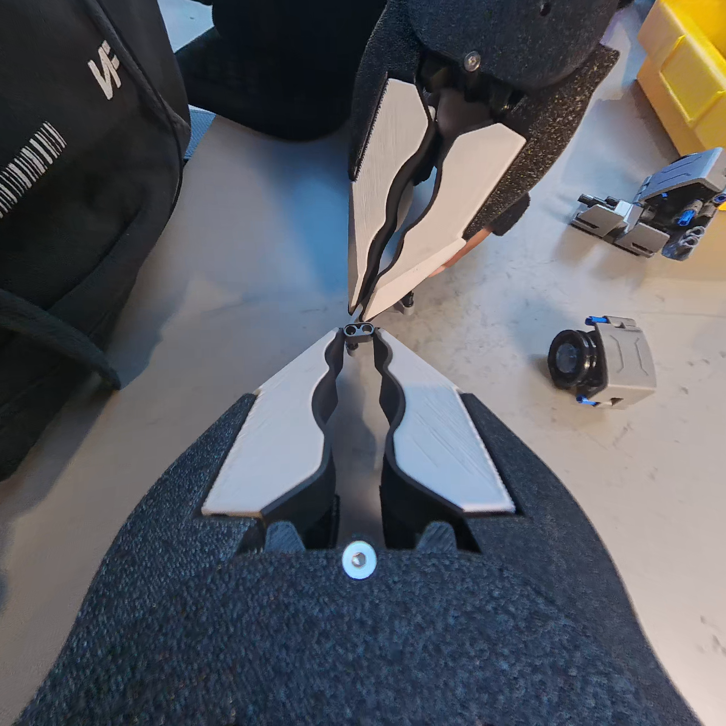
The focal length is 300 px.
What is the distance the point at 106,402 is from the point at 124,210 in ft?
0.351

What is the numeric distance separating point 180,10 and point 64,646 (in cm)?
56.2

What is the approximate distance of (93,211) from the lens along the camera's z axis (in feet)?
0.509

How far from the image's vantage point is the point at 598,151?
258 millimetres

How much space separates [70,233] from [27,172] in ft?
0.087

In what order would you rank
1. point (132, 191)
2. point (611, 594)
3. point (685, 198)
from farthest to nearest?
point (685, 198) → point (132, 191) → point (611, 594)

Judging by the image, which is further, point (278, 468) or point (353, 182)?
point (353, 182)

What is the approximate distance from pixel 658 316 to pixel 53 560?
1.144 ft

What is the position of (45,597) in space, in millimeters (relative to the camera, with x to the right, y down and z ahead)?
(-135, 100, 130)

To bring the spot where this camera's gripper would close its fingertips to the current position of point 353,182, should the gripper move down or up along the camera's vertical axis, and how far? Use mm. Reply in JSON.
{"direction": "up", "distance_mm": 70}

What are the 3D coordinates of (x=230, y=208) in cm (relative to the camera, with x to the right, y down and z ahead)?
(-9.7, -11.4, 22.3)

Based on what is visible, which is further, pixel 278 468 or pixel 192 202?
pixel 192 202

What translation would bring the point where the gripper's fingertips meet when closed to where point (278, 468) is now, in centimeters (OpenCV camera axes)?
(-2.0, 3.9, -8.1)

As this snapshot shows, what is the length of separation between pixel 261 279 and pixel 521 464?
0.181m

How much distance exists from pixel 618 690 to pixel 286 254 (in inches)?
8.70

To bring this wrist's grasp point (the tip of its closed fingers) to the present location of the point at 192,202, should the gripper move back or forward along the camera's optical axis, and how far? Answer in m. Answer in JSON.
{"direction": "forward", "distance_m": 0.072}

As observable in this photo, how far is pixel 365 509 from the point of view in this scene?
0.478 ft

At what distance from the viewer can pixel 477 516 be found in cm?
6.3

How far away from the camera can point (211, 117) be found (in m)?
0.289

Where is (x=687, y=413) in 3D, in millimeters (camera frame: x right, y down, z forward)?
(179, 28, 167)

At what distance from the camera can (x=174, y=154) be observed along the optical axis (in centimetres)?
20.5

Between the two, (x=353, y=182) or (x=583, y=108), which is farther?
(x=353, y=182)

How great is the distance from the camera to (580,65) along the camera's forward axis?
0.352ft

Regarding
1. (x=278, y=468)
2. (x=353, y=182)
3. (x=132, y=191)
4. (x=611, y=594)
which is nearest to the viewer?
(x=611, y=594)

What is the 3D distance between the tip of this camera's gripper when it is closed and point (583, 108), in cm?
11.9

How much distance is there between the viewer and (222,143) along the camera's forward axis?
252 mm

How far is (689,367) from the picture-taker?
17.9 centimetres
